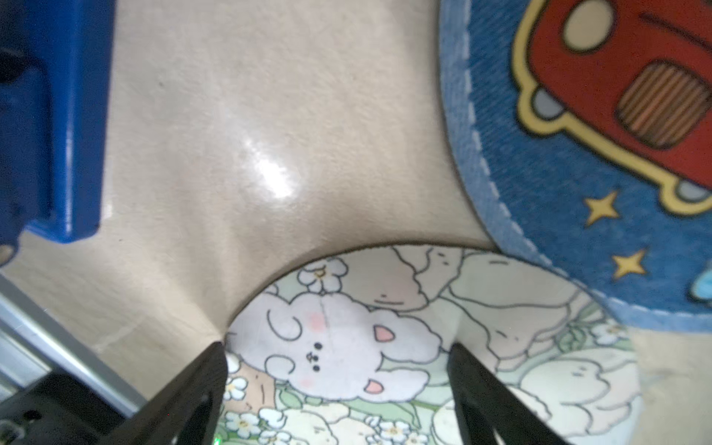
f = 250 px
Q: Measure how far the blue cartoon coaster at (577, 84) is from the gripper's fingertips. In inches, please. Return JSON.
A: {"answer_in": 4.0}
